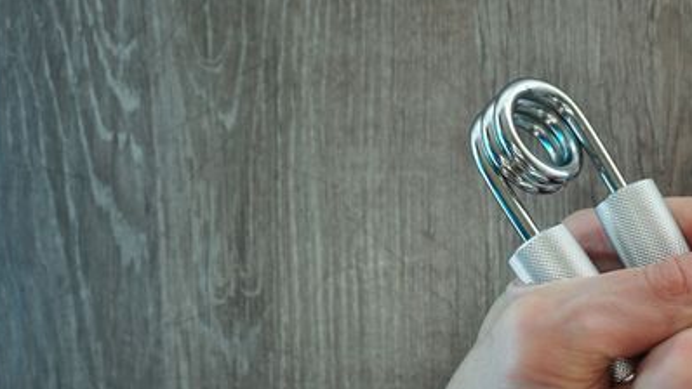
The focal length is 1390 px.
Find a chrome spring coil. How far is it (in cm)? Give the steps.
Position in the image: (548, 134)
Edges: (479, 115), (614, 191)
Size in the image = √((614 − 479)² + (191 − 115)²) = 155 px
Physical size ≈ 4.4 cm
Depth = focal length × physical size / size in the image = 1390 × 4.4 / 155 = 39.5 cm
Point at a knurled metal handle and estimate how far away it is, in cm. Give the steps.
Position in the image: (560, 266)
Edges: (534, 235), (633, 379)
Size in the image = √((633 − 534)² + (379 − 235)²) = 175 px
Physical size ≈ 4.8 cm
Depth = focal length × physical size / size in the image = 1390 × 4.8 / 175 = 38.1 cm
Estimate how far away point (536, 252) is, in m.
0.38
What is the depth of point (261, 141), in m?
0.45
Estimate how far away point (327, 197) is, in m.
0.45
